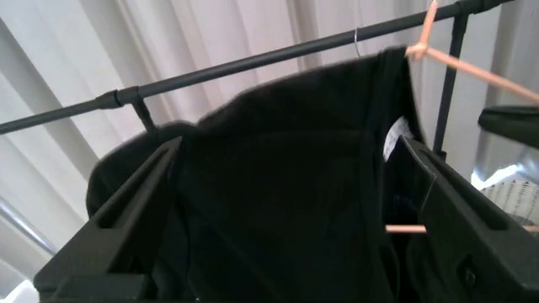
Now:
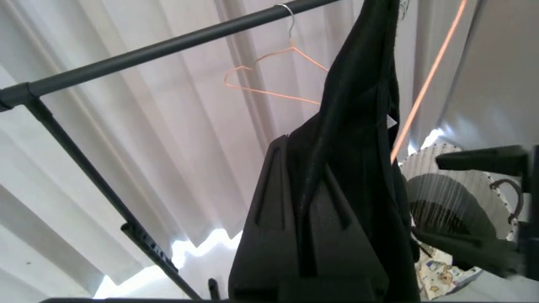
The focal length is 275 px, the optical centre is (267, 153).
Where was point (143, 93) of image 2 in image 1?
[216, 100]
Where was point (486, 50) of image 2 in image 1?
out of view
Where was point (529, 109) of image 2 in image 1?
out of view
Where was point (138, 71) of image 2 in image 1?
[214, 80]
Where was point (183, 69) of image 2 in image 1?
[253, 81]
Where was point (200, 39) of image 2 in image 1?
[280, 57]
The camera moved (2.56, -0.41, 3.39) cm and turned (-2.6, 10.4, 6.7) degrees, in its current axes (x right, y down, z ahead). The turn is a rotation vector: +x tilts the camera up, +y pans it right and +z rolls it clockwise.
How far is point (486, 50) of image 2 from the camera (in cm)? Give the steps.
Same point in image 1: out of view, so can't triangulate
Depth ~ 134.2 cm
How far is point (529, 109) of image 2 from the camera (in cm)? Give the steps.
Same point in image 1: out of view, so can't triangulate
Depth ~ 125.6 cm
